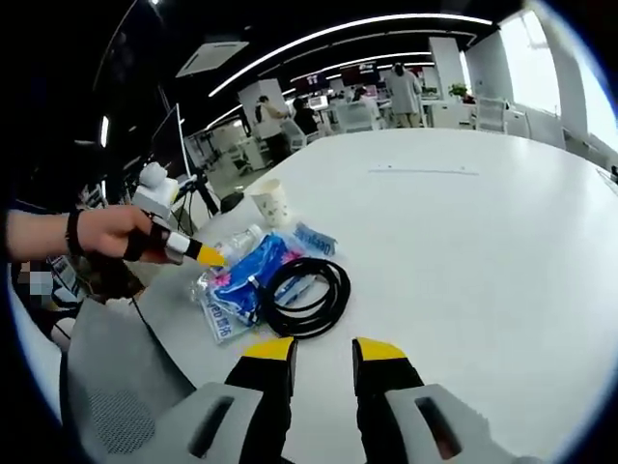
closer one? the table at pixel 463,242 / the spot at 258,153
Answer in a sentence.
Between the table at pixel 463,242 and the spot at 258,153, the one that comes first in depth is the table at pixel 463,242.
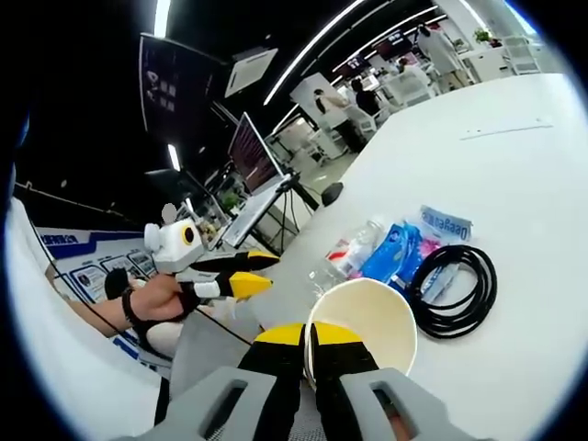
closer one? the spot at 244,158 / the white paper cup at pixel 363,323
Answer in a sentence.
Between the spot at 244,158 and the white paper cup at pixel 363,323, the one that comes first in depth is the white paper cup at pixel 363,323.
